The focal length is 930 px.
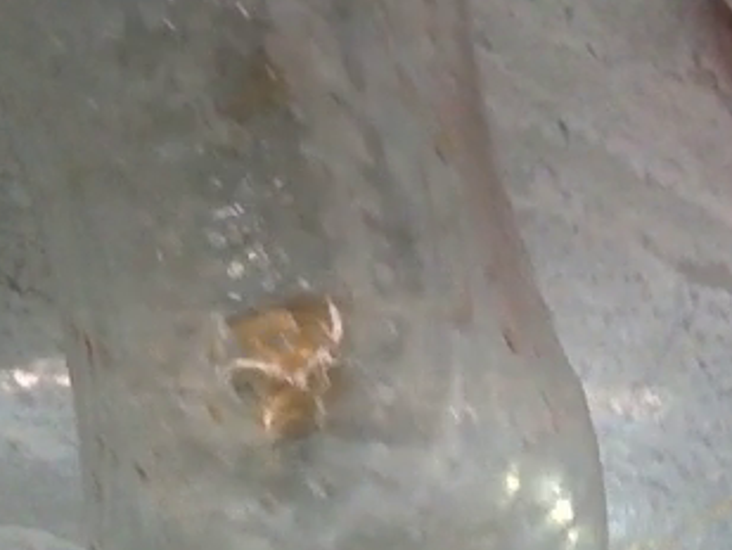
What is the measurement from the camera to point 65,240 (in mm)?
136

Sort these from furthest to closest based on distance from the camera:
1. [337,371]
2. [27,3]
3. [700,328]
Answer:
[700,328]
[337,371]
[27,3]

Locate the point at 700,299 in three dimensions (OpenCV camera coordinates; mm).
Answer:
(58, 4, 164)

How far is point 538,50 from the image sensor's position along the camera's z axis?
0.144 meters

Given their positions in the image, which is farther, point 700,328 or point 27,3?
point 700,328

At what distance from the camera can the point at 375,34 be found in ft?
0.436

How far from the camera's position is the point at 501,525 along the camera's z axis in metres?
0.164

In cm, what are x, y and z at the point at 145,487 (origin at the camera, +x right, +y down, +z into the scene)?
(-3.4, 3.3, 14.8)

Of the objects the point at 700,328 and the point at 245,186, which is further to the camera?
the point at 700,328

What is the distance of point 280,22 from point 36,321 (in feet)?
0.187

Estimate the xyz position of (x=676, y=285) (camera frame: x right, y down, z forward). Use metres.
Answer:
(0.053, 0.002, 0.162)

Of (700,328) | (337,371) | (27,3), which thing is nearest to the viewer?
(27,3)

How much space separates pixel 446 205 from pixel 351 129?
0.020 m

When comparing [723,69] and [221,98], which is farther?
[723,69]

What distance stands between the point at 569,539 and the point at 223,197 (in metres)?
0.088

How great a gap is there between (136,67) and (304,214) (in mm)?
32

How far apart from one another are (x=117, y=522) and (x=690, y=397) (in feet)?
0.329

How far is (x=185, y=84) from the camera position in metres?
0.129

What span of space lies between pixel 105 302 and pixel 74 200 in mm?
16

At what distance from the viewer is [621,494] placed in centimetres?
17.2

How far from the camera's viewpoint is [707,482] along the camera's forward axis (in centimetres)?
17.6

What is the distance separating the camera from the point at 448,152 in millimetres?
142

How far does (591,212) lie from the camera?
0.506 ft
